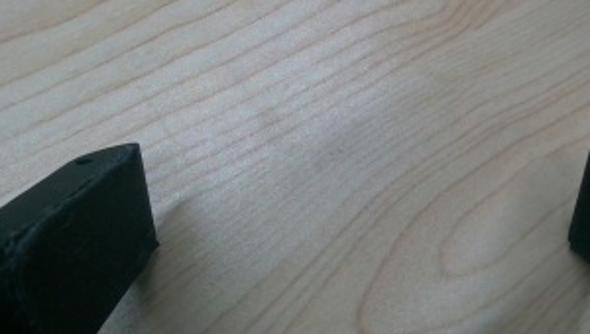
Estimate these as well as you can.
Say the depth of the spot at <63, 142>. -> 11.1 centimetres
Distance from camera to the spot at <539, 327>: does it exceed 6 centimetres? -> Yes
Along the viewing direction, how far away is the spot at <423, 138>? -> 10.4 centimetres
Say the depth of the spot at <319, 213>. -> 9.9 centimetres
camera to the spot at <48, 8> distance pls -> 12.7 centimetres
